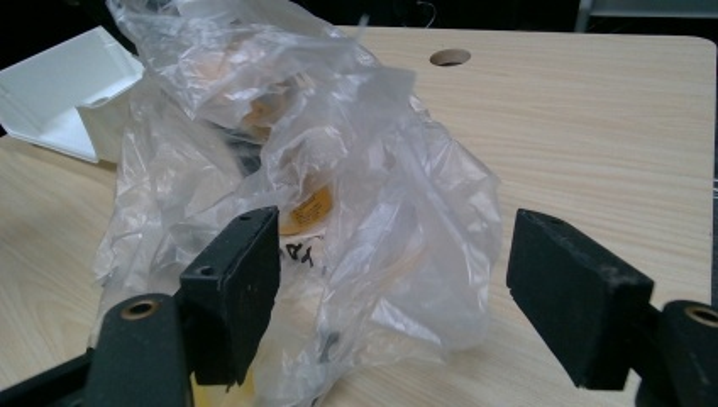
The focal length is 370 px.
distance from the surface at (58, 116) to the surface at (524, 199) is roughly 660 mm
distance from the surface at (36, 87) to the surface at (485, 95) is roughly 621 mm
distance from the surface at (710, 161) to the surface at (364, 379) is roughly 278 mm
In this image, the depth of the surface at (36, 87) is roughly 532 mm.
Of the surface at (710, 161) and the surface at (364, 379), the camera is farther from the surface at (710, 161).
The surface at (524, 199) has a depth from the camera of 265 mm.
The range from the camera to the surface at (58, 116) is 557 mm.
